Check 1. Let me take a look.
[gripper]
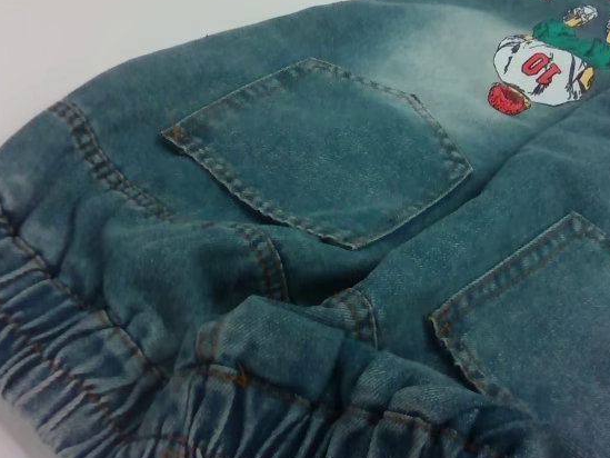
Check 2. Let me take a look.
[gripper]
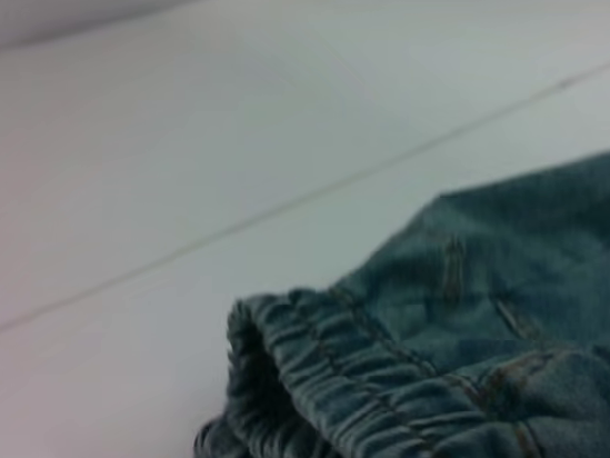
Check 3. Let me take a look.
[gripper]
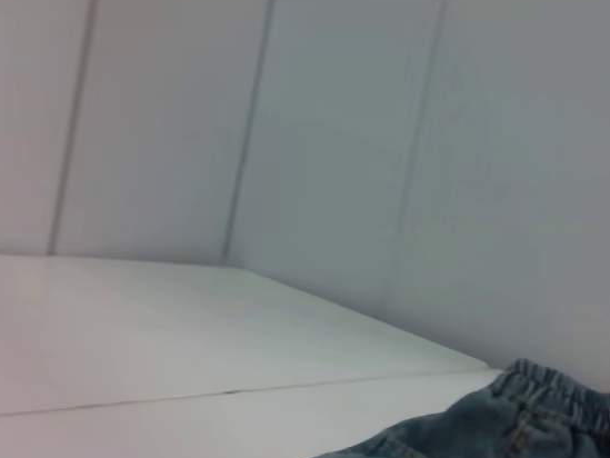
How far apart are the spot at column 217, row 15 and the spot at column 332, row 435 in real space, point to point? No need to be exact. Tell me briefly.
Best guess: 35 inches.
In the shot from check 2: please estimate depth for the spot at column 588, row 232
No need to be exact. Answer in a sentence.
It's roughly 13 inches from the lens.
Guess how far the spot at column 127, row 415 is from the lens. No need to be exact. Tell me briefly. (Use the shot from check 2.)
11 inches.
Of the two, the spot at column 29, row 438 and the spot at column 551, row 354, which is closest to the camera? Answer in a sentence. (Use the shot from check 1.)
The spot at column 29, row 438 is closer to the camera.
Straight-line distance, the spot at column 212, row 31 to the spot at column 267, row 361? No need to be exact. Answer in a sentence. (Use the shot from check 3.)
It comes to 28 inches.
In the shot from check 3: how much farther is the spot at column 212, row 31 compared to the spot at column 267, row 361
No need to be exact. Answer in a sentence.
The spot at column 212, row 31 is 20 inches farther back.
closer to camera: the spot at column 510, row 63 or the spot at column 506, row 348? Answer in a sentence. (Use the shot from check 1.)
It's the spot at column 506, row 348.
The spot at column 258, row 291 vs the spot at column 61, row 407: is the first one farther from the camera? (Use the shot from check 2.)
yes
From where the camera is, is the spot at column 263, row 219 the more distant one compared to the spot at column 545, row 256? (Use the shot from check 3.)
yes
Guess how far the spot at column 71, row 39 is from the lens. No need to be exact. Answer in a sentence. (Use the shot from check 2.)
The spot at column 71, row 39 sits about 31 inches away.
